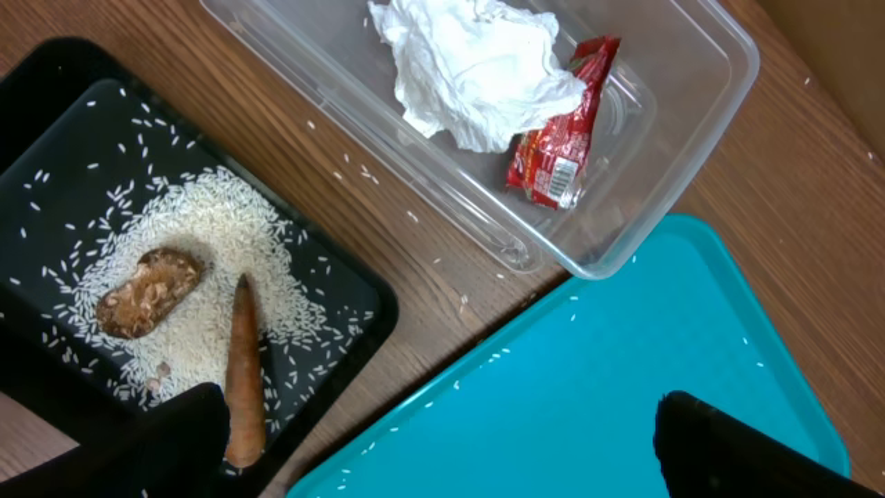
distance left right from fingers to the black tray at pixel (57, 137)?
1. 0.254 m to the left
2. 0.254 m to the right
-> 1
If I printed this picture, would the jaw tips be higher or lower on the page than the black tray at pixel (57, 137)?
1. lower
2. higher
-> 1
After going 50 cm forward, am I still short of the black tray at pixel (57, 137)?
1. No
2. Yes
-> 1
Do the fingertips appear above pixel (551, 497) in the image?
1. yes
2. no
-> 1
